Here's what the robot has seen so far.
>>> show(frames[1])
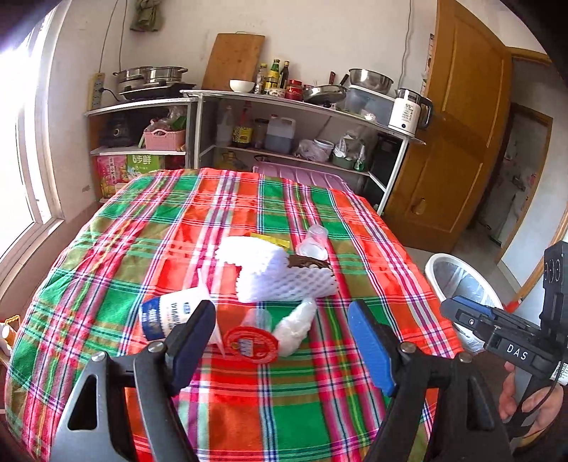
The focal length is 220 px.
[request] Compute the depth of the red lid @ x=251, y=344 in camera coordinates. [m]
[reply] 0.165
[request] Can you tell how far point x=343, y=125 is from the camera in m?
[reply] 1.221
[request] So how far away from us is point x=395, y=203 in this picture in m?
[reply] 1.213
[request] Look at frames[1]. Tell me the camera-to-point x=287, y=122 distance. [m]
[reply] 1.100
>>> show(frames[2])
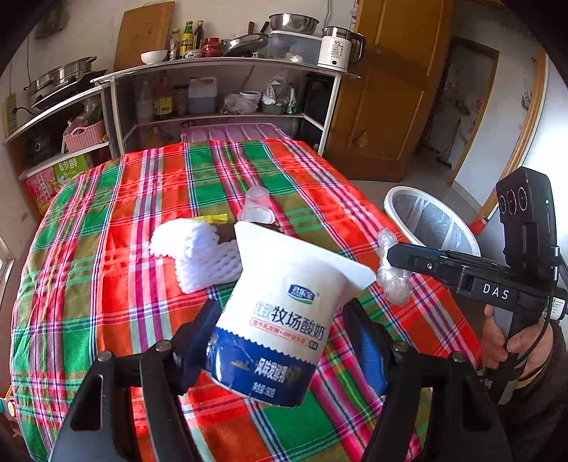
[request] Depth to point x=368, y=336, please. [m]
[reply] 0.082
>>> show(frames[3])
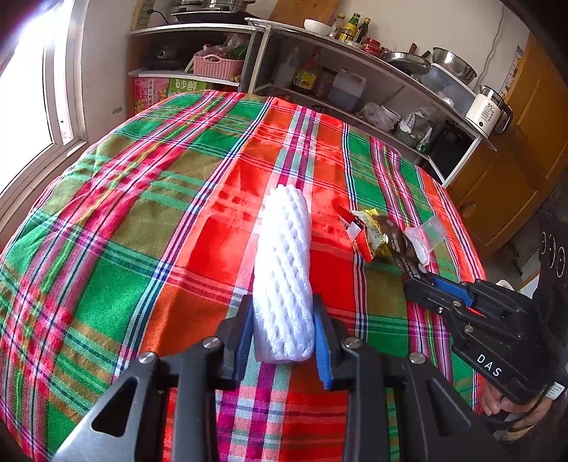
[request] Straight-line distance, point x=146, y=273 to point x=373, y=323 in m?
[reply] 0.156
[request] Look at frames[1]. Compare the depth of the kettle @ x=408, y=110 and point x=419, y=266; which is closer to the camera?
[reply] kettle @ x=408, y=110
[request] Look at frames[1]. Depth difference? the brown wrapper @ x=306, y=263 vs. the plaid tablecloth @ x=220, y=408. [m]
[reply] 0.128
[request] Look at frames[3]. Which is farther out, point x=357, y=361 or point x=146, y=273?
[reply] point x=146, y=273
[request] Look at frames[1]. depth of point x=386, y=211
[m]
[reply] 1.253
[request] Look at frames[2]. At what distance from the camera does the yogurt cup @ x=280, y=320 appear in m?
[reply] 0.084
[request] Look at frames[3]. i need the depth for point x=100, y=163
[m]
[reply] 0.149
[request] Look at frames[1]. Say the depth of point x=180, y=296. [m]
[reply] 0.162
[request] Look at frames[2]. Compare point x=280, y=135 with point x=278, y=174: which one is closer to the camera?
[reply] point x=278, y=174
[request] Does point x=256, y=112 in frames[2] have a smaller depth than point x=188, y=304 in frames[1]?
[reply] nope
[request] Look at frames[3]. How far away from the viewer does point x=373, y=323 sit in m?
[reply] 0.140
